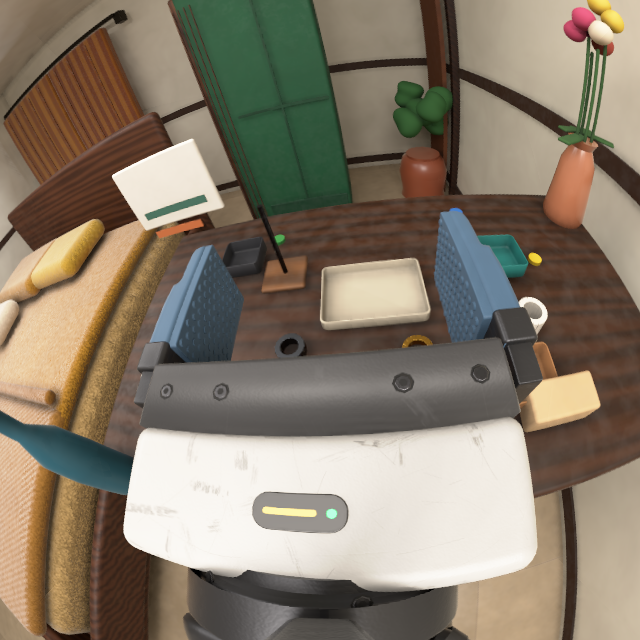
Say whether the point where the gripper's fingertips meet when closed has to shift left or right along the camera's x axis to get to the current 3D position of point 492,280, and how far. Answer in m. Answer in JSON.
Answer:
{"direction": "right", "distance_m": 0.048}

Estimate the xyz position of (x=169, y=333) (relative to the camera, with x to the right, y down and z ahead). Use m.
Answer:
(-0.052, 0.005, 0.094)

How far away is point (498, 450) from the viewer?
0.05m

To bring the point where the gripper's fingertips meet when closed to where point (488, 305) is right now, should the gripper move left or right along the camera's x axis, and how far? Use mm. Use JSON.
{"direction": "right", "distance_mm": 44}

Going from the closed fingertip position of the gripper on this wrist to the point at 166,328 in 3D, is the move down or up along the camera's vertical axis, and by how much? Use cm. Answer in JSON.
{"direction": "down", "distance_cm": 3.0}

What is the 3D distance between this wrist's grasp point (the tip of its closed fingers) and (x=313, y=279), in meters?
0.46

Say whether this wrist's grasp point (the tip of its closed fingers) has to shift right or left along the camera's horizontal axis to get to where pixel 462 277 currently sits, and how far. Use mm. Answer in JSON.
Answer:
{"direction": "right", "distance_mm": 43}

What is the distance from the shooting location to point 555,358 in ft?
1.24

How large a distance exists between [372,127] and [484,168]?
1.31 meters

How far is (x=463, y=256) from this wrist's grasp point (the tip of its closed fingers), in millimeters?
59

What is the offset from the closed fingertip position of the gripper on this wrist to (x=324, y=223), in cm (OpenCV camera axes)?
(0.7, -20.2, 55.6)

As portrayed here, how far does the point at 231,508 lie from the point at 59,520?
4.084 ft

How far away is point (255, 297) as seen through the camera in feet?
1.92

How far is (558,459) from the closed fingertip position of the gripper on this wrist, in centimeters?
42.8

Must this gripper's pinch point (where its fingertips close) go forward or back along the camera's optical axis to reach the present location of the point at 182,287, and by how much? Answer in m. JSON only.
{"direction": "back", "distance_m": 0.021}

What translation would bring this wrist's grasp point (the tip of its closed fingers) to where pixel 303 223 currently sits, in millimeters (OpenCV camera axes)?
(-44, -208, 573)

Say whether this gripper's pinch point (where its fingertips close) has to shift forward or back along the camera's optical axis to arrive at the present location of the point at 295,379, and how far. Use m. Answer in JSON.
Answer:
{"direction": "back", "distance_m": 0.061}

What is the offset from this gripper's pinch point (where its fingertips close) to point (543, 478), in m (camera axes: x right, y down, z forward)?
(0.298, 0.241, 0.156)

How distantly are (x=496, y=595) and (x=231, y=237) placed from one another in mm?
1600

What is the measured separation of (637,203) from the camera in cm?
41.9
